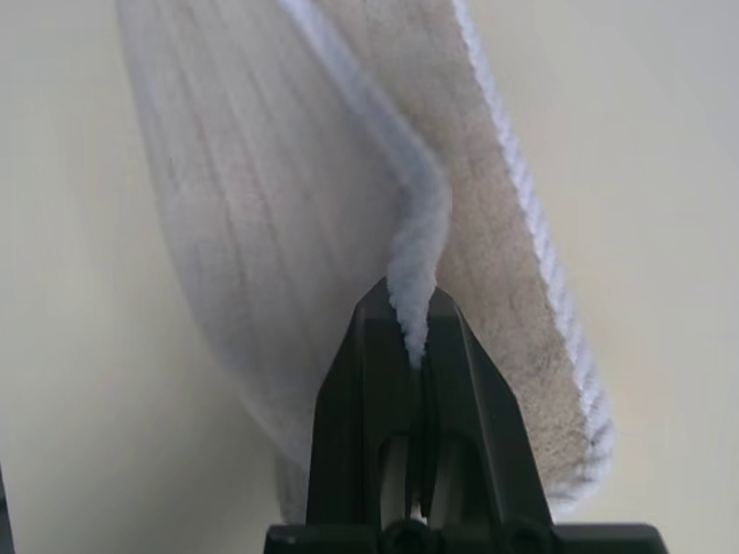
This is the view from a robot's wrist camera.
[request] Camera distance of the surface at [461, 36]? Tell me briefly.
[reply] Approximately 7.7 in.
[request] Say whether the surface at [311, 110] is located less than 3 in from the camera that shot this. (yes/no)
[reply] No
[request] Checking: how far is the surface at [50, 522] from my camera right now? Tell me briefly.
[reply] Maybe 6.6 in.
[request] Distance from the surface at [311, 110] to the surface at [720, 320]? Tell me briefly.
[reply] 5.9 in
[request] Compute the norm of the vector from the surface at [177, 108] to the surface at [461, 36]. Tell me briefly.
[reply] Around 4.2 in.
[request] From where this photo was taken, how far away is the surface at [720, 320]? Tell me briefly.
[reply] Roughly 6.9 in.
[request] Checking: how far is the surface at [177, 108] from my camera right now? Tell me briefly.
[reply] Maybe 6.9 in.
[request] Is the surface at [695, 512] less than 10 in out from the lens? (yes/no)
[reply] Yes
